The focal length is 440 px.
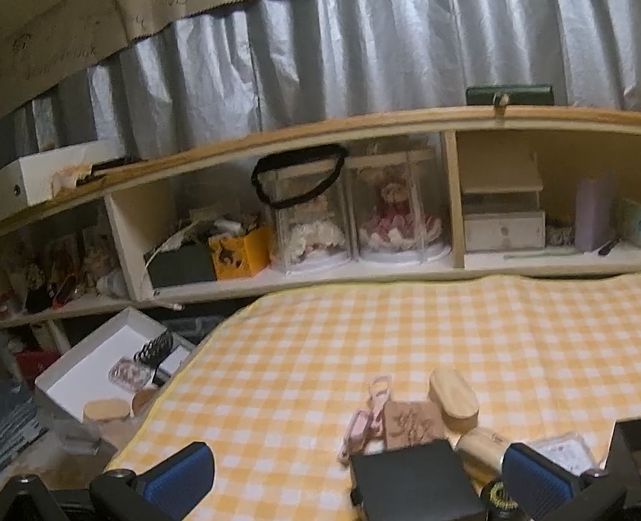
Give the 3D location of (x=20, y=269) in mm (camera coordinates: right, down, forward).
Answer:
(-994, -20, 1211)

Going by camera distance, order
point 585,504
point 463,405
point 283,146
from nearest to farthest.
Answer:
point 585,504
point 463,405
point 283,146

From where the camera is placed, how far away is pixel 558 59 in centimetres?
92.8

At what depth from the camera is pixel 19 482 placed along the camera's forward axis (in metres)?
0.074

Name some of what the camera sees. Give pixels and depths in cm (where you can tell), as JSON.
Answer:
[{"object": "brown carved block", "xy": [412, 424], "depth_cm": 42.4}, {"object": "black ring", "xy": [503, 500]}, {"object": "clear flat case", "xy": [564, 453]}, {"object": "low wooden shelf", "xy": [418, 263], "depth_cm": 79.7}, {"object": "wooden oval case", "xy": [454, 401], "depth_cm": 43.5}, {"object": "black box", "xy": [415, 494], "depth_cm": 31.2}]

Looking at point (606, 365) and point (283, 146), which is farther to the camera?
point (283, 146)

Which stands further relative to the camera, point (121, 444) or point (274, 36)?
point (274, 36)

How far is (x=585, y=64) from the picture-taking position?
856 millimetres

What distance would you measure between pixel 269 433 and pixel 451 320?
1.009ft

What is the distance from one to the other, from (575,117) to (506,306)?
1.159 feet

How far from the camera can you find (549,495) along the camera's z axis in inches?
3.43

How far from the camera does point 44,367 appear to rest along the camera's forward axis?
1.177 meters

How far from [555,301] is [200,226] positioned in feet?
2.626

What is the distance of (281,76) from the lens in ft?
3.496

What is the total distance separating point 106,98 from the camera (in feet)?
3.983

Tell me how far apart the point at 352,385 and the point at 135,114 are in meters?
1.088

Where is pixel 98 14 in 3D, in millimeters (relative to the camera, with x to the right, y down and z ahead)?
(-708, -818, 1109)

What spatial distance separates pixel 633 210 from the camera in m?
0.725
